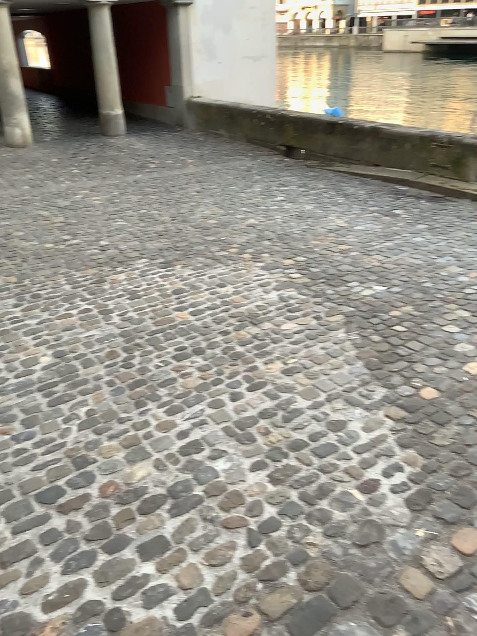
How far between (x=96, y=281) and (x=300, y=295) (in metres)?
1.45

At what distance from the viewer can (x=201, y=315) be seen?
332 cm

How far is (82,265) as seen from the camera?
406cm

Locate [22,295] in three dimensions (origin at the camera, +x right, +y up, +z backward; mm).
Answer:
(-1455, 138, -3555)

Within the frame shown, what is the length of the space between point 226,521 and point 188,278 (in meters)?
2.26

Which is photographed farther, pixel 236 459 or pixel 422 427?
pixel 422 427

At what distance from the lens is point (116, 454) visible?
2.17m

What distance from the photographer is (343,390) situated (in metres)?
2.59

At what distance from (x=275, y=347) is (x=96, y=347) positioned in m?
0.99

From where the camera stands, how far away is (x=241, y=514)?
1.88 m

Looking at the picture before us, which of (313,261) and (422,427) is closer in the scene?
(422,427)

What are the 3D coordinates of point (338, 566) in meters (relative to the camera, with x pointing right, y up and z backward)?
(0.31, -0.80, -1.69)

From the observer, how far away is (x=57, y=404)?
246 cm

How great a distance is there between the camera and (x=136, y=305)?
3434 mm

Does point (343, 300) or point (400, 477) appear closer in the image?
point (400, 477)

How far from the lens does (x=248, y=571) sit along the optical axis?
1675mm

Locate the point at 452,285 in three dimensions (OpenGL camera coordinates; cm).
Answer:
(150, 21, -374)

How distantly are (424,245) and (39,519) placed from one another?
3.73m

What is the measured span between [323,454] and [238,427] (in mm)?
386

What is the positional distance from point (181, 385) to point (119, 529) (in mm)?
893

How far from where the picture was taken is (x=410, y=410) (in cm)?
244

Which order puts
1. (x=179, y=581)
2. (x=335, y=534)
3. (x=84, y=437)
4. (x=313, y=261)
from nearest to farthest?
(x=179, y=581) → (x=335, y=534) → (x=84, y=437) → (x=313, y=261)

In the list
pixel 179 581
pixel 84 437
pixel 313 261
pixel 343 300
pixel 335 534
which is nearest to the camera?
pixel 179 581
